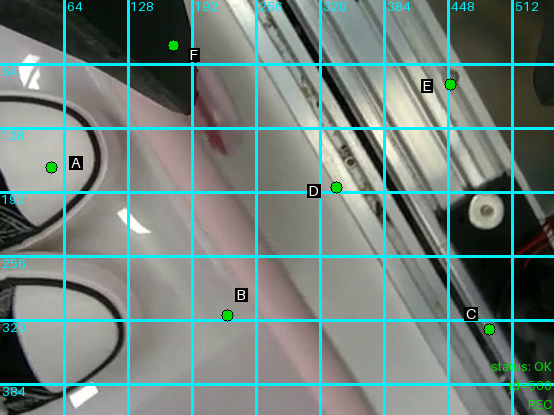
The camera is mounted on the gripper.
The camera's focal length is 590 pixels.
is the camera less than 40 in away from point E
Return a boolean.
True
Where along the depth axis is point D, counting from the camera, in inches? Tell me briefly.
Approximately 17 in.
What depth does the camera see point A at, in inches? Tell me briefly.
Depth: 12 in.
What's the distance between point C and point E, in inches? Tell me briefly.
I'd say 8 in.
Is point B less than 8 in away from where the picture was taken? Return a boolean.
False
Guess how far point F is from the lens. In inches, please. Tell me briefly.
Close to 5 in.
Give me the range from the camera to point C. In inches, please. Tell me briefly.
That's 18 in.
